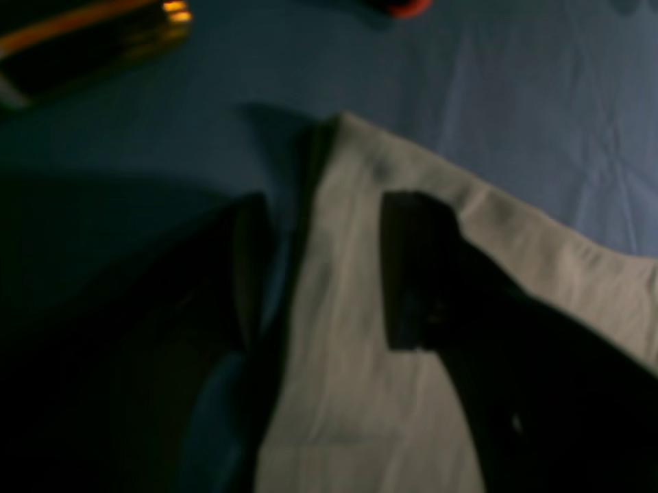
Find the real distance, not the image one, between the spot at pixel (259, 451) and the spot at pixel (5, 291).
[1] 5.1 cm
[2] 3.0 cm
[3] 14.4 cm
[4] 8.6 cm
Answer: [4]
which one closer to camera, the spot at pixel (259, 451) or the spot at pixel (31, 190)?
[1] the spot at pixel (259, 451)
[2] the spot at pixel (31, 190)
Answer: [2]
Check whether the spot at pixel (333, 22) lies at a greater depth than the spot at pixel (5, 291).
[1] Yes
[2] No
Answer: [1]
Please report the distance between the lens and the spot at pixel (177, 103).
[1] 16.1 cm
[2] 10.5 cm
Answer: [2]
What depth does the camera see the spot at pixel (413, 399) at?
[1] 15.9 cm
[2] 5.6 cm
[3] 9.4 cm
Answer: [1]
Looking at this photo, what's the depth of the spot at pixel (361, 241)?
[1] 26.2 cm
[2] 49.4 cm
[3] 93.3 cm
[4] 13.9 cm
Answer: [4]
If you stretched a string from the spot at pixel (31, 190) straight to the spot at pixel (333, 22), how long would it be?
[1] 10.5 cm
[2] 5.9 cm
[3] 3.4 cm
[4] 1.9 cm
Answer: [1]
